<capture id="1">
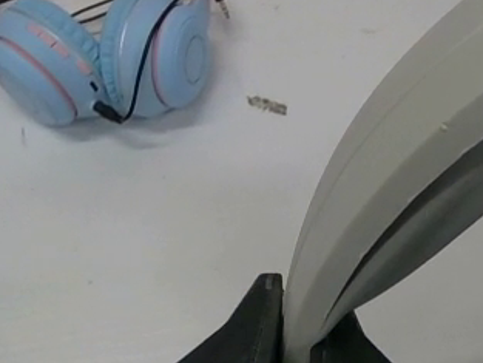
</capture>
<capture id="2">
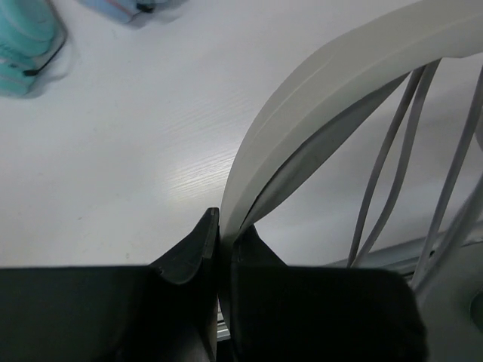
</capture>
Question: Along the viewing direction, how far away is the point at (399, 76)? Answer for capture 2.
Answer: 2.9 inches

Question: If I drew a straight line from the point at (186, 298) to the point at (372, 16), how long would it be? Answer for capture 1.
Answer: 11.3 inches

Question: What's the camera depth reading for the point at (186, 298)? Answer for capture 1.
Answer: 15.3 inches

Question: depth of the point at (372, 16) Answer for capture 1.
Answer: 20.2 inches

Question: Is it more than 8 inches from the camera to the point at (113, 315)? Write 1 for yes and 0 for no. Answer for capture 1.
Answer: 1

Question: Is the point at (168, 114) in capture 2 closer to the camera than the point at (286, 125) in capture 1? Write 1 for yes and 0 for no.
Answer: 1

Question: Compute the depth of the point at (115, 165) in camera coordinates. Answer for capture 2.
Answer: 16.3 inches

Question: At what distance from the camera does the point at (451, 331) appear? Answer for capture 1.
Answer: 14.7 inches

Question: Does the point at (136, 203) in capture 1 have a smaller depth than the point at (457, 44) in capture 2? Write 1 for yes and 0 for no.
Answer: 0

